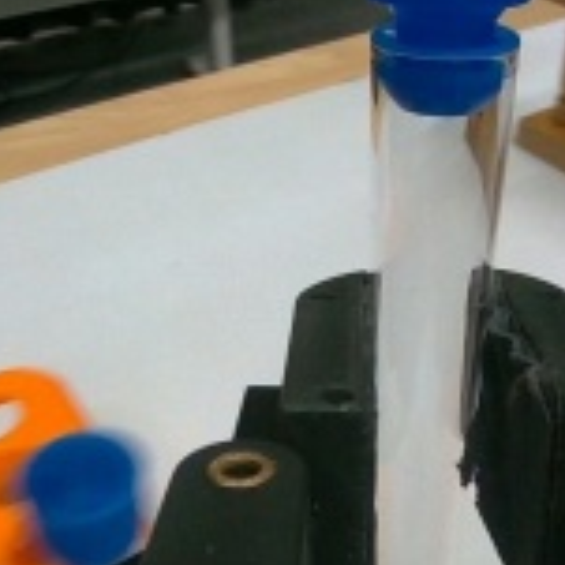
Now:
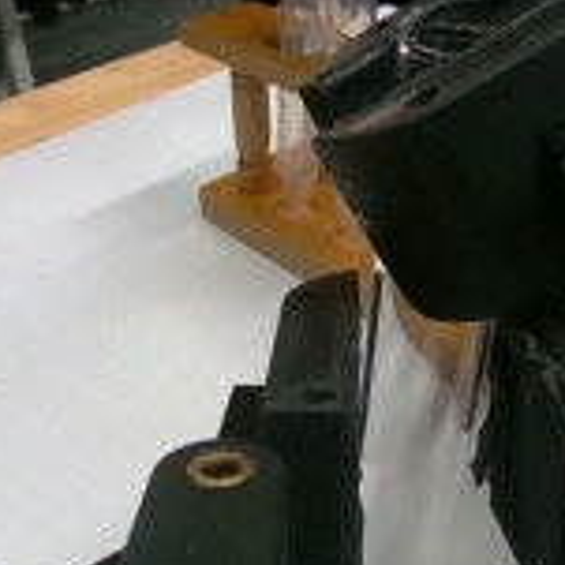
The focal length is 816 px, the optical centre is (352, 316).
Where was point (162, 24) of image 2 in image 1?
[349, 14]
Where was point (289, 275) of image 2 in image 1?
out of view
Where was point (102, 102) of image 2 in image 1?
hidden
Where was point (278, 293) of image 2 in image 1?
out of view
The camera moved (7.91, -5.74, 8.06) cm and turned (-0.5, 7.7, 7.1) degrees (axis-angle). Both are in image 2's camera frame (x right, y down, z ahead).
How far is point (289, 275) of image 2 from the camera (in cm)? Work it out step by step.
In image 1: out of view, so can't triangulate
Depth: about 32.2 cm
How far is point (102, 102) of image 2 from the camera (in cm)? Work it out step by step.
In image 1: hidden, so can't triangulate
Depth: about 48.3 cm
